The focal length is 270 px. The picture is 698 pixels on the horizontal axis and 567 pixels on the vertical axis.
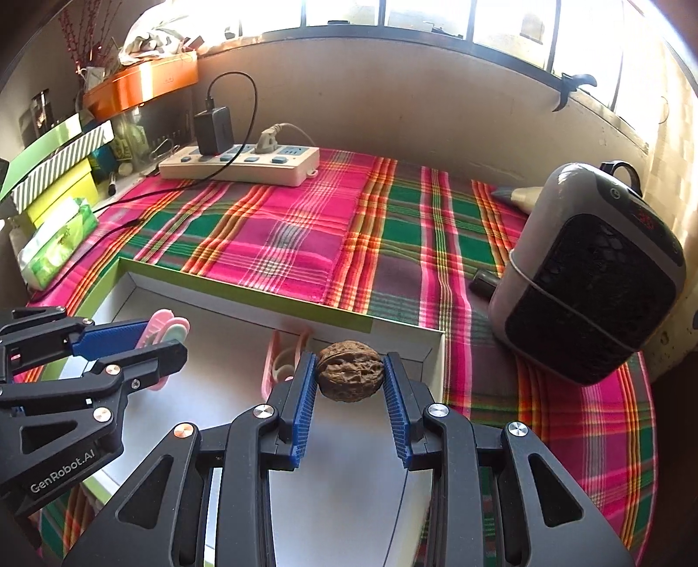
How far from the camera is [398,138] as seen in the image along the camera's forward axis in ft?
1.278

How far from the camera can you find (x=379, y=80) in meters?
0.328

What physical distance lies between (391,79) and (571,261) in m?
0.392

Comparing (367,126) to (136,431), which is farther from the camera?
(367,126)

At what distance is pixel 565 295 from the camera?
4.29 inches

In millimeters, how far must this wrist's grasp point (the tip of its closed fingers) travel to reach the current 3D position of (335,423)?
33

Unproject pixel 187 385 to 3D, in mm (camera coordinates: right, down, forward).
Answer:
(-97, 56, 136)

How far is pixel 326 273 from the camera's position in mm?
202

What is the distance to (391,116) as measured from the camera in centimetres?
36.7

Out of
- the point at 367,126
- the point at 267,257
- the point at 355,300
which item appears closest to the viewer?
the point at 355,300

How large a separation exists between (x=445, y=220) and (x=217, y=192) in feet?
0.878

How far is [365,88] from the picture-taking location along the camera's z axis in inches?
13.52

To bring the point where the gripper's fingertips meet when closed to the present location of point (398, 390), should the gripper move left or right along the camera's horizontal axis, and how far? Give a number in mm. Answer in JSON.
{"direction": "right", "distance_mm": 17}

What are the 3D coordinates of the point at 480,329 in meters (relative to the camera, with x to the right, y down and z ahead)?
(0.095, 0.026, 0.174)

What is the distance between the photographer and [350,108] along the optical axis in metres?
0.375

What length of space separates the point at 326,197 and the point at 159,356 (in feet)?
0.750

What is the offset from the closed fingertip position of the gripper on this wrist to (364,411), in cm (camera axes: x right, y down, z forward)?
(0.8, 2.8, 0.5)

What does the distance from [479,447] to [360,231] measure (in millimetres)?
206

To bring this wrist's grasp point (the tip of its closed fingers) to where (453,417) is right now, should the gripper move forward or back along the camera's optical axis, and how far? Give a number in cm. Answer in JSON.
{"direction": "back", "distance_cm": 5.6}

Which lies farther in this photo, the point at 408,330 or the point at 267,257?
the point at 267,257

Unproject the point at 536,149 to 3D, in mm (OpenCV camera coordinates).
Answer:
(309, -234, 312)

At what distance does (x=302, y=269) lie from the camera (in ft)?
0.666

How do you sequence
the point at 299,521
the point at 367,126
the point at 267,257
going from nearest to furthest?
1. the point at 299,521
2. the point at 267,257
3. the point at 367,126

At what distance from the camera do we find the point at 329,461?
117mm

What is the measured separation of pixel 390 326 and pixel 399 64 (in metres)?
0.408

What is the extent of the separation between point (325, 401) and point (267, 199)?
0.220 meters
